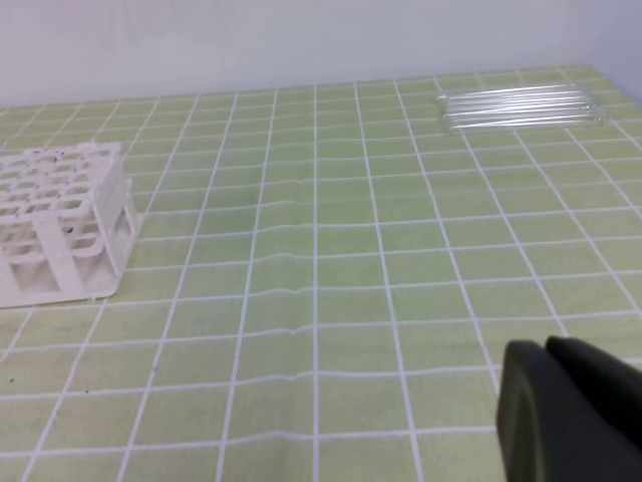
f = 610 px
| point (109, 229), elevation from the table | 3.8 centimetres |
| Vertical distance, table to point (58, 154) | 6.5 centimetres |
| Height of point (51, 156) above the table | 6.3 centimetres |
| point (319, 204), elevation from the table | 0.0 centimetres |
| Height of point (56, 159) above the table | 6.4 centimetres |
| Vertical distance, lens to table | 24.1 centimetres |
